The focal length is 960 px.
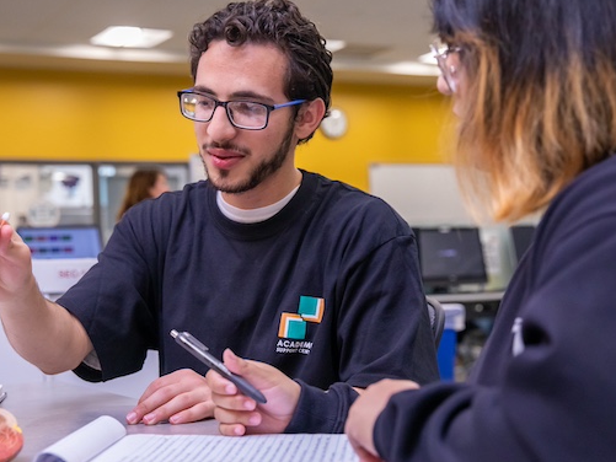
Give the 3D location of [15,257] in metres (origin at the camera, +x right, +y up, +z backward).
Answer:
(-0.44, -0.04, -1.45)

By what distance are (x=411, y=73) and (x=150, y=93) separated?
2750 mm

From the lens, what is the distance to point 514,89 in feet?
2.84

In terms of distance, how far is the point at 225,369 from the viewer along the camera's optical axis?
3.75 ft

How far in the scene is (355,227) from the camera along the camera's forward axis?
5.47 ft

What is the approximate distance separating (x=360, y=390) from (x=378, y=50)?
8.26 metres

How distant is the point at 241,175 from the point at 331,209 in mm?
174

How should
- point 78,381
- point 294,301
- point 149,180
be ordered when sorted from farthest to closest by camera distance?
point 149,180
point 78,381
point 294,301

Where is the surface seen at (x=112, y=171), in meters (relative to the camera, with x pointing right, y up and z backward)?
(-1.97, 0.60, -9.65)

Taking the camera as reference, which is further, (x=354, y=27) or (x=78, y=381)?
(x=354, y=27)

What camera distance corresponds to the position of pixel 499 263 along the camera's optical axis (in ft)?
23.8

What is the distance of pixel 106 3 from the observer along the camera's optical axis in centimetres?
733

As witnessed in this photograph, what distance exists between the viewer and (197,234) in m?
1.79

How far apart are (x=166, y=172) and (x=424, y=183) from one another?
2683mm

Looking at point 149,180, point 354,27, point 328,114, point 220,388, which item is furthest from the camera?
point 354,27

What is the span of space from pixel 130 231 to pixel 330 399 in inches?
27.6

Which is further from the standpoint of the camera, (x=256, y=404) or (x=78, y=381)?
(x=78, y=381)

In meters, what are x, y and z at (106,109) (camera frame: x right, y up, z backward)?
(-2.03, 1.22, -9.64)

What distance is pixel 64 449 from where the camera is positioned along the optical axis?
3.16 ft

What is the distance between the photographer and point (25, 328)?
1543mm

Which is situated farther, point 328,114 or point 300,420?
point 328,114

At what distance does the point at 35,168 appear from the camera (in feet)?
30.4

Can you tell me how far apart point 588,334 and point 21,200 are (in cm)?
901
